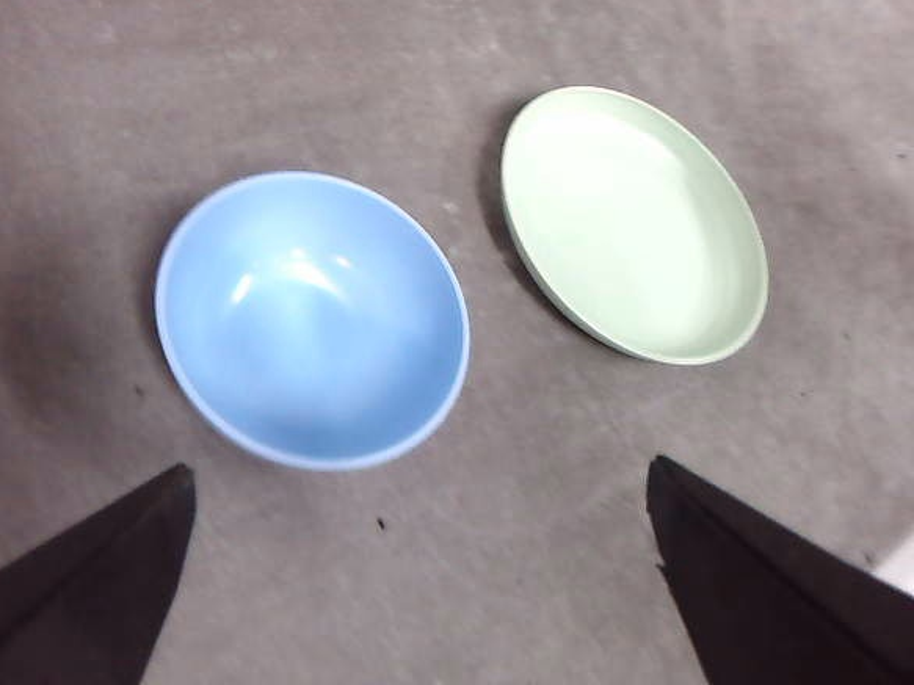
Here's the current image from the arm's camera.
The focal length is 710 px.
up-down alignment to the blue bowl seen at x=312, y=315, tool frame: 2.2 inches down.
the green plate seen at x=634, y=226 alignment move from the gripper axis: 5.5 inches right, 1.8 inches down.
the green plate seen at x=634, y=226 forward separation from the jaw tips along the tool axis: 14.4 inches.
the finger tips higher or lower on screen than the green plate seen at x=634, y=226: Lower.
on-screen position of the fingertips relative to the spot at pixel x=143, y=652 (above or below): Above.
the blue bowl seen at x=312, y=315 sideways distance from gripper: 2.2 inches left.
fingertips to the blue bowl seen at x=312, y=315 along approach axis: 8.8 inches.
